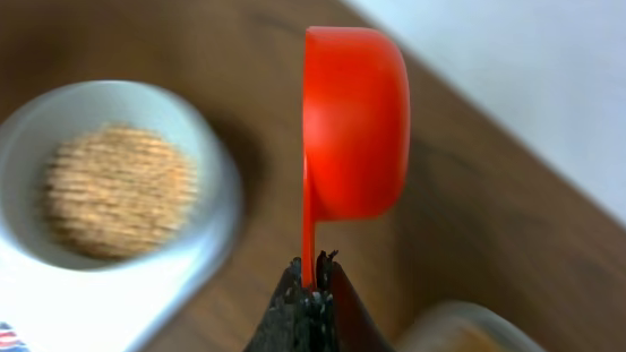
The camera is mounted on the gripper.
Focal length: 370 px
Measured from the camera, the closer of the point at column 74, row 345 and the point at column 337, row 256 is the point at column 74, row 345.
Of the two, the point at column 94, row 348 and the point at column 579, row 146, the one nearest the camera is the point at column 94, row 348.
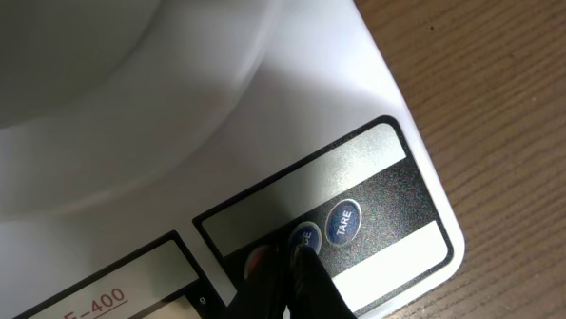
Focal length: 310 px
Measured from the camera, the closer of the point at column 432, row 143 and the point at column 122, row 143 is the point at column 122, row 143.
